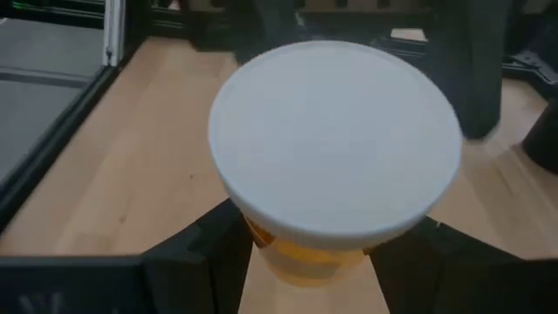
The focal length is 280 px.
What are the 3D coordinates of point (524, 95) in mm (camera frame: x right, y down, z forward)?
(430, -106, 490)

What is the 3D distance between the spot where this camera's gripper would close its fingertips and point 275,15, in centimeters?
7.6

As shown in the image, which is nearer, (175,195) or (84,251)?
(84,251)

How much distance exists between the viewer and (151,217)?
0.26 meters

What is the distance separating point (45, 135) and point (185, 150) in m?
0.14

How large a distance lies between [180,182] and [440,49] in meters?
0.25

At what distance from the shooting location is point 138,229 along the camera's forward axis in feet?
0.82

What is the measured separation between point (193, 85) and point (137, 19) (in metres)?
0.17

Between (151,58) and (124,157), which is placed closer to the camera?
(124,157)

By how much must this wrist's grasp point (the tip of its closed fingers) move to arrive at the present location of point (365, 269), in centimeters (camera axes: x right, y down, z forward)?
(6.7, 8.2, 14.2)

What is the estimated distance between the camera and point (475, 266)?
53 mm

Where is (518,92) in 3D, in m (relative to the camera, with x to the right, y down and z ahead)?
(0.425, -0.114, 0.497)

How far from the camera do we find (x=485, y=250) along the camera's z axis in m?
0.06

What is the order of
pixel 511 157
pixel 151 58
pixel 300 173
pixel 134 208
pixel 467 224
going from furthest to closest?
1. pixel 151 58
2. pixel 511 157
3. pixel 467 224
4. pixel 134 208
5. pixel 300 173

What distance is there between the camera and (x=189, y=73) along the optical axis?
0.41 meters

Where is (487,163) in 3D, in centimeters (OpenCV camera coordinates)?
(27.2, 0.9, 36.4)

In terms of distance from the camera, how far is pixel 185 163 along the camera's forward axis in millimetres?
305

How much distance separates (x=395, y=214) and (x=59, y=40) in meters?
0.56

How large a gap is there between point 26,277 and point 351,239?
4.5cm

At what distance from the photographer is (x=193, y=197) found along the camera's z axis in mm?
279

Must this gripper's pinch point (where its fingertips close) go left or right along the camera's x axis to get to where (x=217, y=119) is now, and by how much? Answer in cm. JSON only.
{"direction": "left", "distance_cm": 2.3}

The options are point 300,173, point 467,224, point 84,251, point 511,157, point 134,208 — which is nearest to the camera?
point 300,173

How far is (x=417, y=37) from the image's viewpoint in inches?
22.54

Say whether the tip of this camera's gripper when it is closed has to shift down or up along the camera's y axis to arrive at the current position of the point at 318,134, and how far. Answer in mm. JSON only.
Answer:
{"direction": "up", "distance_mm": 23}

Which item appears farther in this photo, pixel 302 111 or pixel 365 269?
pixel 365 269

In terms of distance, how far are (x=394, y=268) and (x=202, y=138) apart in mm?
286

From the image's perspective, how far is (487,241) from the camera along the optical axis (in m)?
0.29
